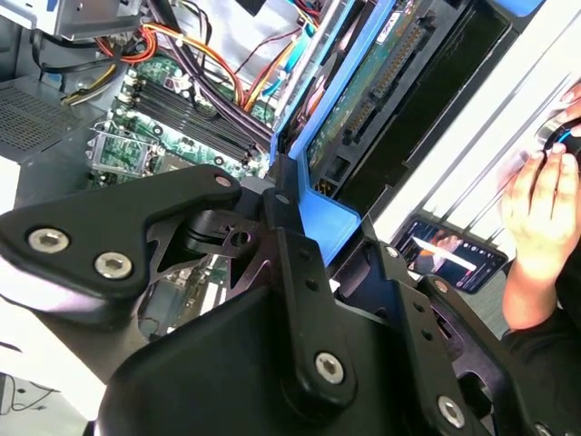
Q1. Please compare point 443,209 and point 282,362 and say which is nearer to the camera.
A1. Point 282,362.

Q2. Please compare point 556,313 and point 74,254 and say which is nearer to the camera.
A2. Point 74,254.

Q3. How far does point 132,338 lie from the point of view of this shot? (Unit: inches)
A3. 2.7 inches.

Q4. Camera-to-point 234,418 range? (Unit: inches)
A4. 2.2 inches.

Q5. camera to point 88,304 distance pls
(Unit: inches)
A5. 2.4 inches.

